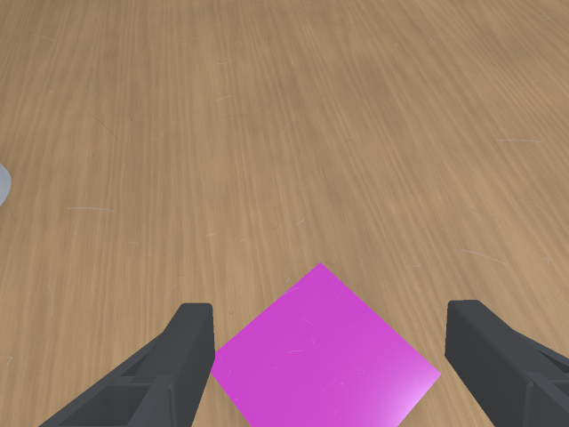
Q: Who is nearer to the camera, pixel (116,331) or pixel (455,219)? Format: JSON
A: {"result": "pixel (116,331)"}
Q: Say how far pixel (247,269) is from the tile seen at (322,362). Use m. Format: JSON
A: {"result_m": 0.053}
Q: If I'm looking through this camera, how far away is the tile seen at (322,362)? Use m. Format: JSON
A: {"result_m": 0.150}
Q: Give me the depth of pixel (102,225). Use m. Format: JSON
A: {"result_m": 0.194}
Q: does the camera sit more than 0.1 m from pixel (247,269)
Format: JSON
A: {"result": true}
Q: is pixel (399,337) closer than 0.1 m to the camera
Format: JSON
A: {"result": false}
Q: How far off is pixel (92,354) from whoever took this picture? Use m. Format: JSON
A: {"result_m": 0.159}
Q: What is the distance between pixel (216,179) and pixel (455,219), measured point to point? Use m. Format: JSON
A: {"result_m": 0.122}
